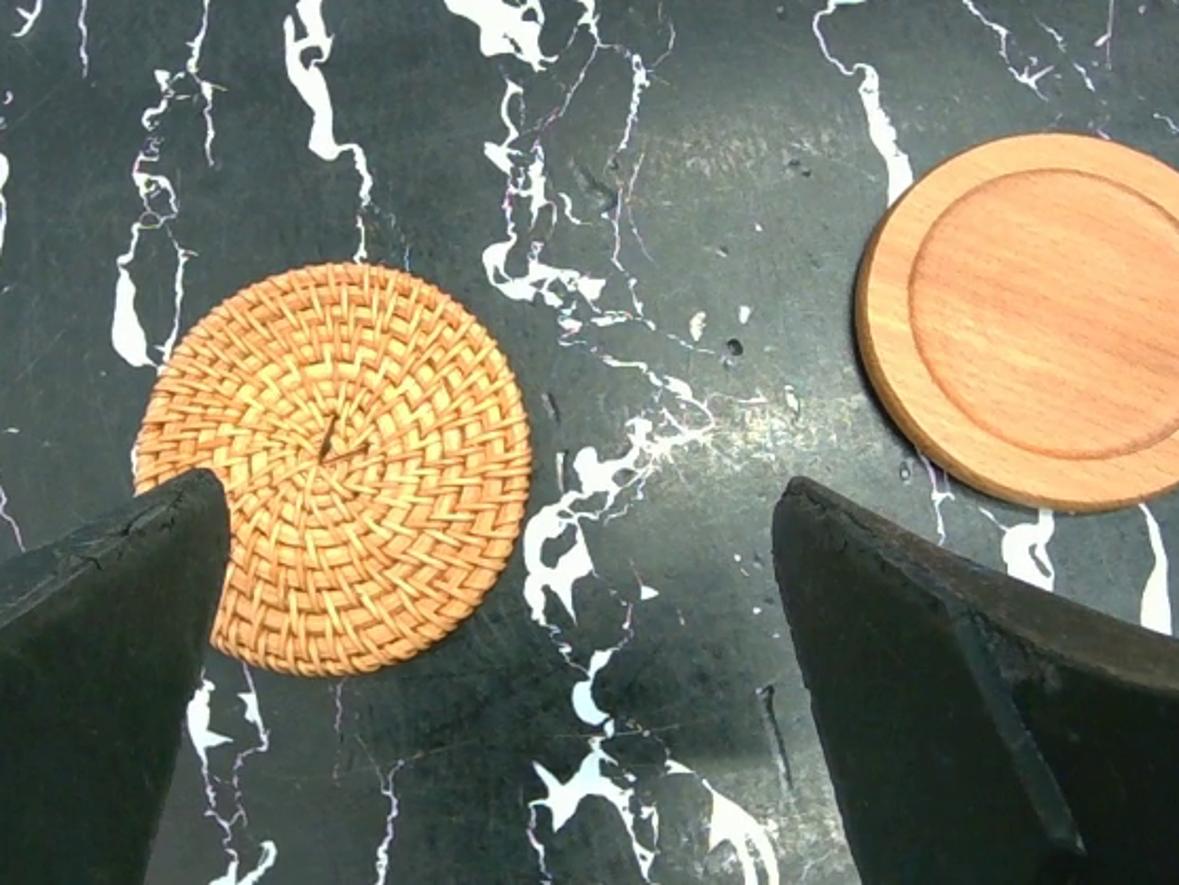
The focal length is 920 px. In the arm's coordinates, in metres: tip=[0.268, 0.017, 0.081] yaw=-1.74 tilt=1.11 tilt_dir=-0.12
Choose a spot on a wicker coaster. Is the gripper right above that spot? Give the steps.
Wicker coaster: at (337, 468)
Going straight down, the gripper lands at: (524, 526)
Gap right in the picture ≈ -0.044 m
Gap up in the picture ≈ 0.014 m
Picture right, in the arm's axes = (cos(yaw), sin(yaw)) = (cos(-1.74), sin(-1.74)) = (-0.168, -0.986)
Picture up, in the arm's axes = (-sin(yaw), cos(yaw)) = (0.986, -0.168)
Move = gap right × picture right + gap up × picture up = -0.044 × (-0.168, -0.986) + 0.014 × (0.986, -0.168) = (0.021, 0.041) m
New position = tip + move = (0.268, 0.017) + (0.021, 0.041) = (0.289, 0.058) m
Distance to move = √(0.021² + 0.041²) = 0.046 m
Lined up (within 0.02 m)? 0.046 ≥ 0.02, so no
